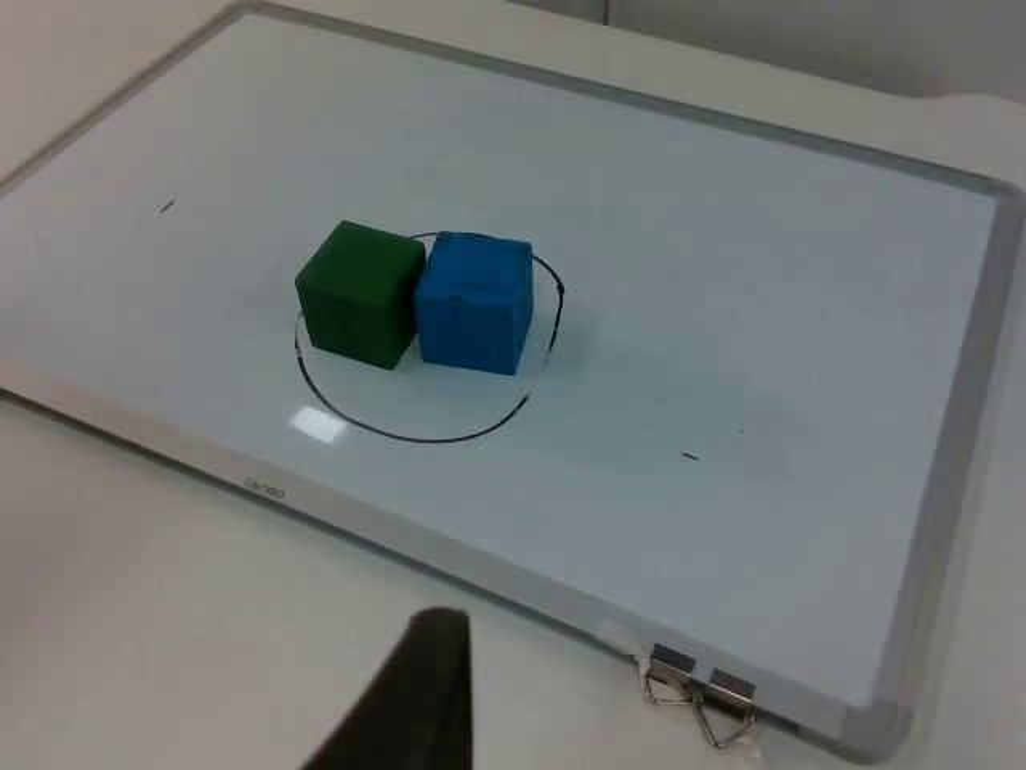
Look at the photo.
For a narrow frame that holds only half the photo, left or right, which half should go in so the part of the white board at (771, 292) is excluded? Left.
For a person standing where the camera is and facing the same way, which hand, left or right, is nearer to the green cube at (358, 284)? Left.
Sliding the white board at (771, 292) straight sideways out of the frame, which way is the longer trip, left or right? Left.
